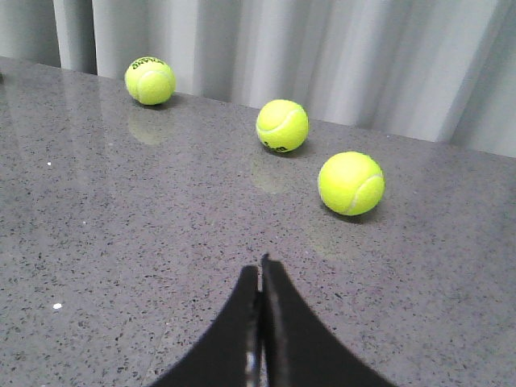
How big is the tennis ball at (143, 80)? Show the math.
Physical span: about 6.8 cm
Endpoints: (125, 80), (175, 80)
Span in pixels = 175 - 125 = 50 px
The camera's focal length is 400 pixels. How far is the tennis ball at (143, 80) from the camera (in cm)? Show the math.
Depth = focal length * physical span / span in pixels = 400 * 6.8 / 50 = 54.4 cm
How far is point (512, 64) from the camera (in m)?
0.578
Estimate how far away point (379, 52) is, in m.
0.580
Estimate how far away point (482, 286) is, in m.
0.363
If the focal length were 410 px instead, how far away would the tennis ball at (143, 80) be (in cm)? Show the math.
Depth = focal length * physical span / span in pixels = 410 * 6.8 / 50 = 55.8 cm
